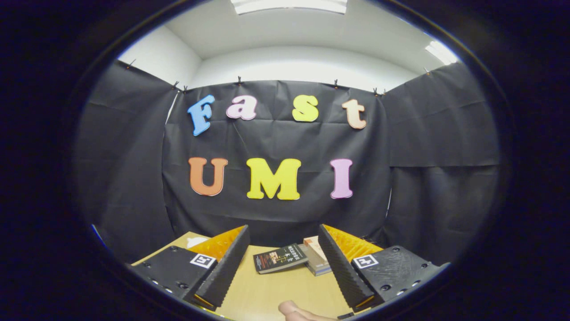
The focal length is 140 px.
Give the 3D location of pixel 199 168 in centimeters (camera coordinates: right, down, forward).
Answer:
(-66.2, 4.7, 91.6)

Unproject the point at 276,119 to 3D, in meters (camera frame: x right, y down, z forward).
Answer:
(-0.090, -0.361, 0.998)

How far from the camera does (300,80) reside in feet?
3.478

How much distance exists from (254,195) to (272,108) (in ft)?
2.411

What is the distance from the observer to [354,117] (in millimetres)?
1000

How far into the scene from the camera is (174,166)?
0.868 metres

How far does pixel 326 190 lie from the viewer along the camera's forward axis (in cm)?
93.2

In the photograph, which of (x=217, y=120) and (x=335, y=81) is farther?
(x=335, y=81)

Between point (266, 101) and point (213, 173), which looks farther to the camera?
point (266, 101)

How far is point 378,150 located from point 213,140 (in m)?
1.256

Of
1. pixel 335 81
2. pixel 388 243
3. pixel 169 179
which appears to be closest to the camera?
pixel 388 243

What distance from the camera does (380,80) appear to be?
3.714 feet

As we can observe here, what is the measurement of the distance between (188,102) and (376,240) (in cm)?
216.1

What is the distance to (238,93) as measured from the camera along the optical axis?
1.025m

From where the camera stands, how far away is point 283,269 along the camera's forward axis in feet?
1.590

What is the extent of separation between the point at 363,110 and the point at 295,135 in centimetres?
64.6

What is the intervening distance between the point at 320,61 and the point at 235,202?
1.756m

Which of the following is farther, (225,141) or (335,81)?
(335,81)

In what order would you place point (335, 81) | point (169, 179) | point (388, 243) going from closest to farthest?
point (388, 243), point (169, 179), point (335, 81)

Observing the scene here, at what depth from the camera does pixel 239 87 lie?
1.035 meters

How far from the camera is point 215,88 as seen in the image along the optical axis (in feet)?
3.299

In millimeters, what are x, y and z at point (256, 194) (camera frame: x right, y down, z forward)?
(-220, 238, 927)

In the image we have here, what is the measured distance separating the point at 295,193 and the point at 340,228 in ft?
1.541
